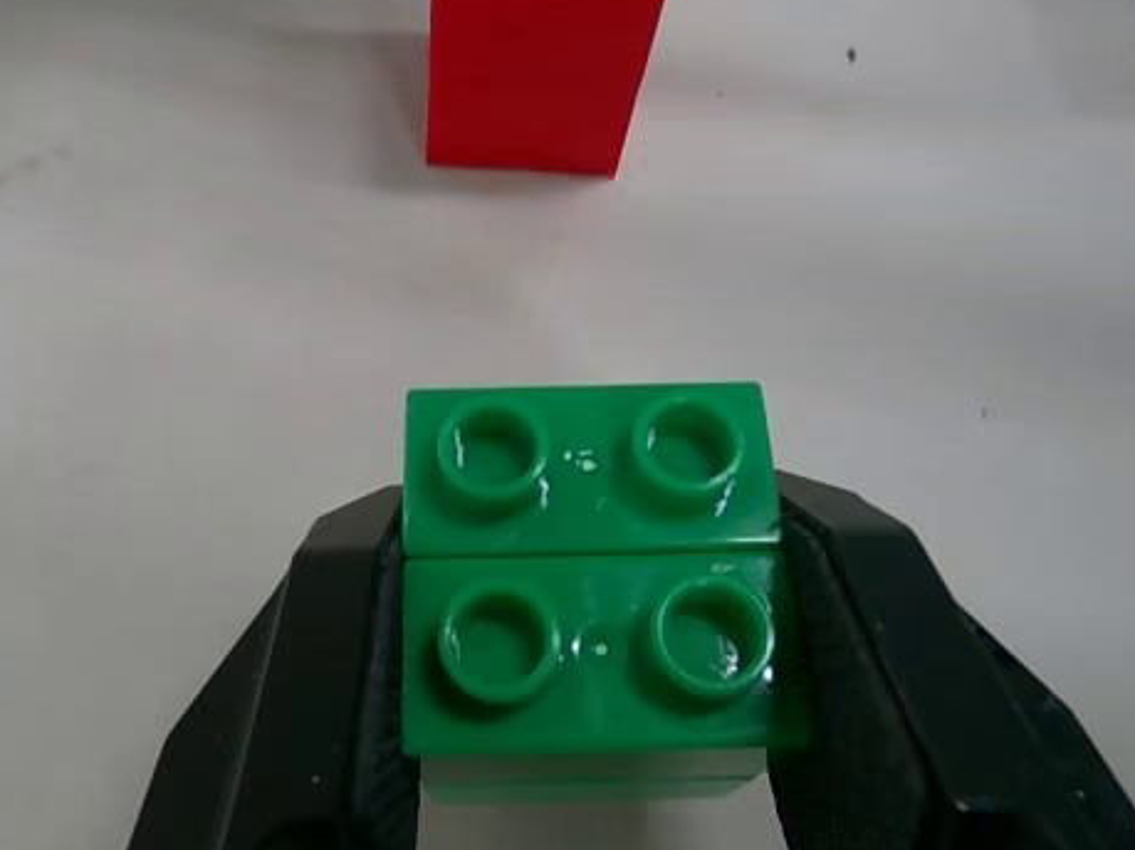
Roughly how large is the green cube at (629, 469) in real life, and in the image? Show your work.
Real size ≈ 3.3 cm
Opposite edges: (405, 474), (773, 466)
Size in pixels = sqrt((773 - 405)^2 + (474 - 466)^2) = 368 px
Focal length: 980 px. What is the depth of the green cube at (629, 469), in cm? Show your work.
Distance from the camera = focal length * real size / size in pixels = 980 * 3.3 / 368 = 8.8 cm
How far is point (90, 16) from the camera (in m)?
0.160
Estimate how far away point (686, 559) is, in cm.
8.3
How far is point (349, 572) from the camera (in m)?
0.078
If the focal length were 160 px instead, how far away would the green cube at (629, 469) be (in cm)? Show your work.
Distance from the camera = focal length * real size / size in pixels = 160 * 3.3 / 368 = 1.4 cm
